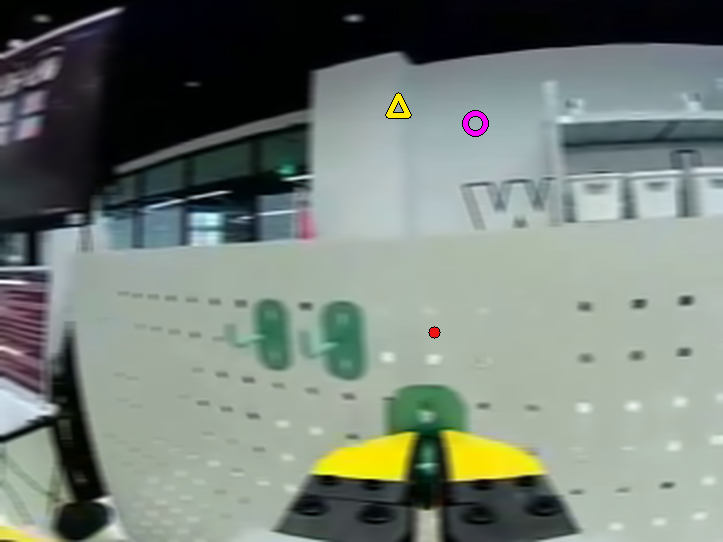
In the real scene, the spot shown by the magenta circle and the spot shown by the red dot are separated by 2.73 m, point to point.
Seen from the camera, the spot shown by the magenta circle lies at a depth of 2.63 m.
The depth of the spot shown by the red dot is 0.21 m.
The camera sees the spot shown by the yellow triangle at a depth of 2.67 m.
